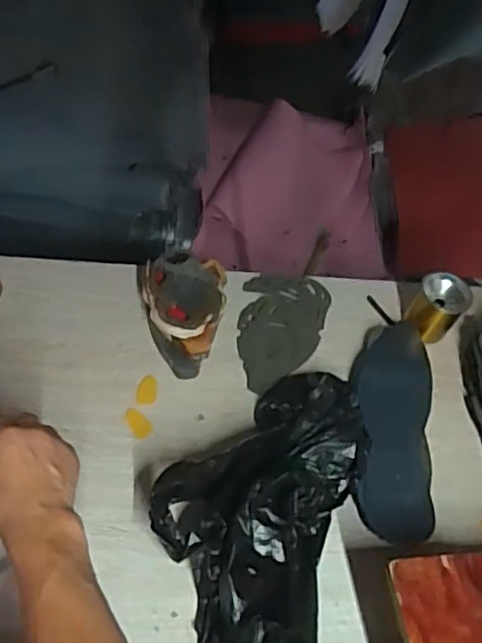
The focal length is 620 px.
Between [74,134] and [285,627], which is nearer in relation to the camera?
[285,627]

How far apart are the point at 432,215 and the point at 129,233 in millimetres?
893

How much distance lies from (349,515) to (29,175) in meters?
1.129

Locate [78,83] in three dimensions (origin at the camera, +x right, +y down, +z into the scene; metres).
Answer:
(-0.367, -0.537, 1.367)

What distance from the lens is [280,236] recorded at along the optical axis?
1.905 m

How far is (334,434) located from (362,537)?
0.137 m

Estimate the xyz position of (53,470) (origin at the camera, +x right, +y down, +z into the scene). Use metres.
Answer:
(-0.162, 0.128, 0.527)

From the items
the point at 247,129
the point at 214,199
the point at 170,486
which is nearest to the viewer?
the point at 170,486

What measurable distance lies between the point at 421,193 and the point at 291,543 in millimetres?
1360

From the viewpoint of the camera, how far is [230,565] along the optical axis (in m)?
0.707

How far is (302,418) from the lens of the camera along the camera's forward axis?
2.710 feet

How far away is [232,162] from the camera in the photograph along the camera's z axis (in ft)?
6.511

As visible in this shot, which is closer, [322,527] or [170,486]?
[170,486]

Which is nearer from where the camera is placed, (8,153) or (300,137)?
(8,153)

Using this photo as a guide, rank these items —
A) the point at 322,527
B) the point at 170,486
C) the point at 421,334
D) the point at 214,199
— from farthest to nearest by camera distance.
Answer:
the point at 214,199 > the point at 421,334 > the point at 322,527 > the point at 170,486

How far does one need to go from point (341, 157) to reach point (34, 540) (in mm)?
1751

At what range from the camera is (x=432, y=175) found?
1.877 m

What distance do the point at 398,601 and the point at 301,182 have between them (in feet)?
4.869

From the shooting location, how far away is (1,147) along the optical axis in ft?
4.907

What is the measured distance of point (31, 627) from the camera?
0.411m

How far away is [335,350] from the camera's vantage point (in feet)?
3.236

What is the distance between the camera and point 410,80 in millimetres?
338

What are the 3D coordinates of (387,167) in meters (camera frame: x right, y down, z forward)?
(0.432, -0.462, 1.900)
